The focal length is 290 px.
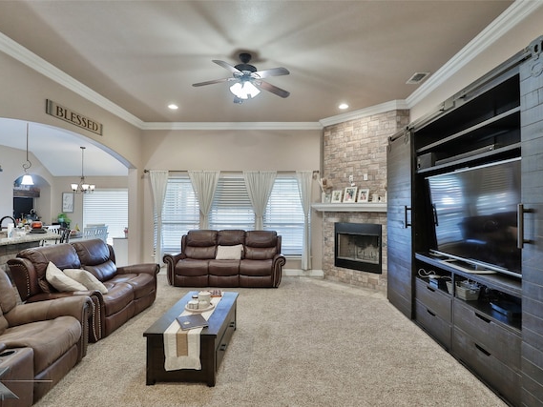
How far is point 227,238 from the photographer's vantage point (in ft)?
17.9

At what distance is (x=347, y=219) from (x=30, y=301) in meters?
4.45

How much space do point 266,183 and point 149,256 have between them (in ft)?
9.43

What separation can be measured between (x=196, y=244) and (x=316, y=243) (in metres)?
2.36

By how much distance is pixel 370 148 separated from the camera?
4941 mm

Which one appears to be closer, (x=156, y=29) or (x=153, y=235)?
(x=156, y=29)

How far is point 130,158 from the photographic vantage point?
5.59 m

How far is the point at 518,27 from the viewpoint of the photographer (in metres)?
2.50

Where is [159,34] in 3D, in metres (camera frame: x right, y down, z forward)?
(-1.12, -1.69, 2.90)

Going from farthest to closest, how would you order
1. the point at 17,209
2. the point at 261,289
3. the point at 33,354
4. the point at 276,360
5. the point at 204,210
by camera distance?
1. the point at 17,209
2. the point at 204,210
3. the point at 261,289
4. the point at 276,360
5. the point at 33,354

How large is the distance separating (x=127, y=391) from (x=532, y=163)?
3.19m

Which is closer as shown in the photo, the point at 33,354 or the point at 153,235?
the point at 33,354

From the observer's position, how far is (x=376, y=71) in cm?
357

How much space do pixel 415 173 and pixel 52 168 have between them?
425 inches

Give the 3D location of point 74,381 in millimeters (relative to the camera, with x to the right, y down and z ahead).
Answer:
(-1532, 1393, 2273)

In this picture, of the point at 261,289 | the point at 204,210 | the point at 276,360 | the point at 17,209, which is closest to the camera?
the point at 276,360

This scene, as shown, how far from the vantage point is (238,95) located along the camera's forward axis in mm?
3353

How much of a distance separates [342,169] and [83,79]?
4.24 meters

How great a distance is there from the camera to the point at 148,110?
5132 mm

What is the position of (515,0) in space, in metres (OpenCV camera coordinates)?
(2.05, -1.70, 2.34)

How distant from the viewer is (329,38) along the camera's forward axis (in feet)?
9.54

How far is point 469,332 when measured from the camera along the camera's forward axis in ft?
7.81
